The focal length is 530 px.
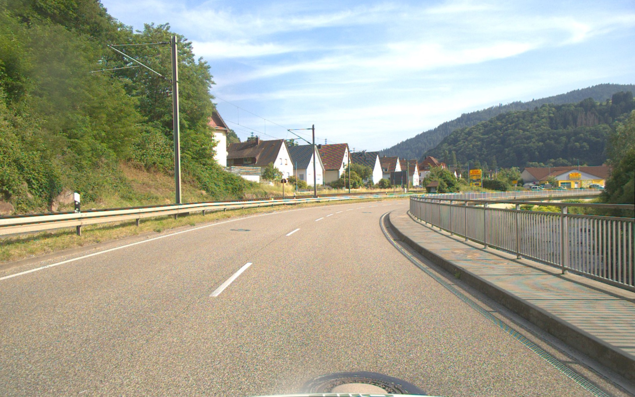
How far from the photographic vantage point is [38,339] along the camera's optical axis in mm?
5375

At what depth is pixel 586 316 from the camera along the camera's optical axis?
20.0ft

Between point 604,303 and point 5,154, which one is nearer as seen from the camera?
point 604,303

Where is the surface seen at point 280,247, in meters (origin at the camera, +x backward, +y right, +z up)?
(-15.21, -1.20, -1.41)

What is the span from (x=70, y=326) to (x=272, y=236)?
42.2 feet

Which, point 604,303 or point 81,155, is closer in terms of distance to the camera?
point 604,303

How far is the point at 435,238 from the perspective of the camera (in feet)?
55.5

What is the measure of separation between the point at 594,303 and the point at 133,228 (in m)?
14.2

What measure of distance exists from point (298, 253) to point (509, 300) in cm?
694

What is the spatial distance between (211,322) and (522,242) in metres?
7.58

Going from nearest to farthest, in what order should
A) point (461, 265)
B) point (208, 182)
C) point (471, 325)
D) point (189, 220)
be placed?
1. point (471, 325)
2. point (461, 265)
3. point (189, 220)
4. point (208, 182)

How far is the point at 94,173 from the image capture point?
106 ft

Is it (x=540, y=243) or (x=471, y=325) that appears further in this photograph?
(x=540, y=243)

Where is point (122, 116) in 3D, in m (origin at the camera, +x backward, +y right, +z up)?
(-36.03, -13.52, 5.06)

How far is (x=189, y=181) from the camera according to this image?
48.3 m

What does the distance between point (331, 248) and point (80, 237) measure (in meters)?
6.63

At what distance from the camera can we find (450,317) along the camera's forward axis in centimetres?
684

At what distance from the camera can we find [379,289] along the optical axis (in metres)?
8.76

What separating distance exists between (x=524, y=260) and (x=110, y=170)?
30264 mm

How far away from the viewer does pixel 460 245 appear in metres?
14.3

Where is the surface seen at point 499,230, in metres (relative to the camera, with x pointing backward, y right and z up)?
(-12.84, 4.26, -0.80)

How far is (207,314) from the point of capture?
6.71 metres

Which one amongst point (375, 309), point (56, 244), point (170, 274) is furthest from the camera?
point (56, 244)
